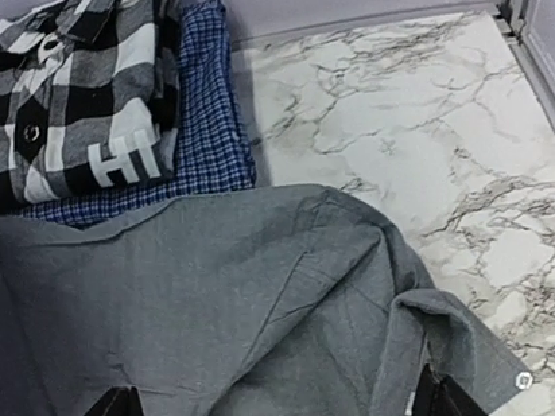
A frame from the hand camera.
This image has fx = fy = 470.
Input: Seen in the photo, is the blue checked shirt near (213, 147) positioned left or right of the collar?
Output: Right.
Input: Determine whether the black-and-white plaid shirt near (63, 112) lies to the right or left of the gripper in image coordinates.
Output: Left.
Input: The collar stays where it is. Does the blue checked shirt near (213, 147) need to move up or down in the image to get there?
Output: Up.
Input: In the image, is the collar down or up with respect to the black-and-white plaid shirt near (63, 112)?
Output: Up.
